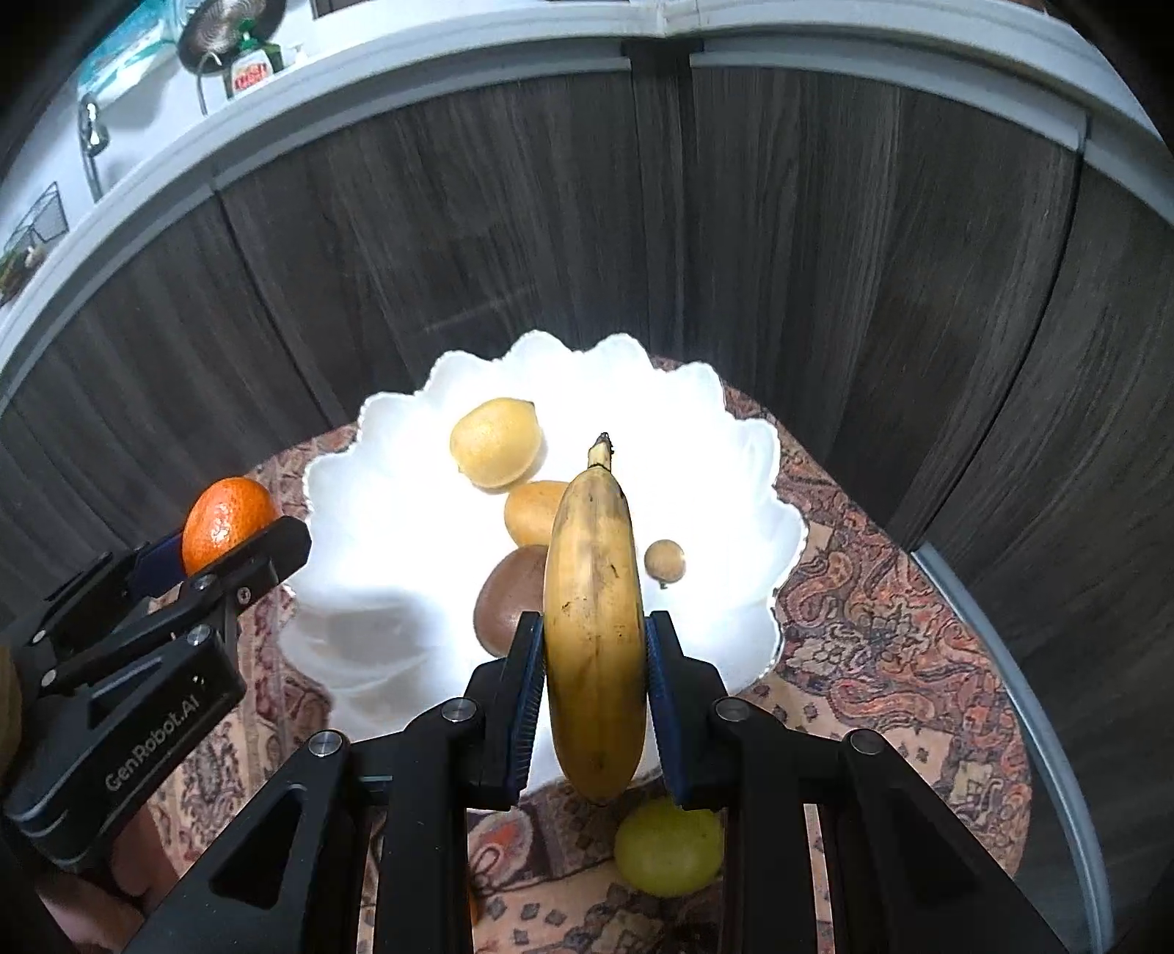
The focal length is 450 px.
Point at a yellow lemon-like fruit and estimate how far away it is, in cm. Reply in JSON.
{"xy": [495, 442], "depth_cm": 26.9}
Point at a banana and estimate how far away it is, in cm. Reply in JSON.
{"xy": [593, 610], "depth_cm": 10.3}
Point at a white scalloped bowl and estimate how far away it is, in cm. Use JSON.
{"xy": [409, 541], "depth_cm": 27.6}
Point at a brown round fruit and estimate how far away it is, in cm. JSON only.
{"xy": [511, 591], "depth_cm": 19.9}
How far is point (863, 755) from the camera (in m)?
0.06
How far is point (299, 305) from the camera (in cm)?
33.6
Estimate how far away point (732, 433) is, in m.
0.24
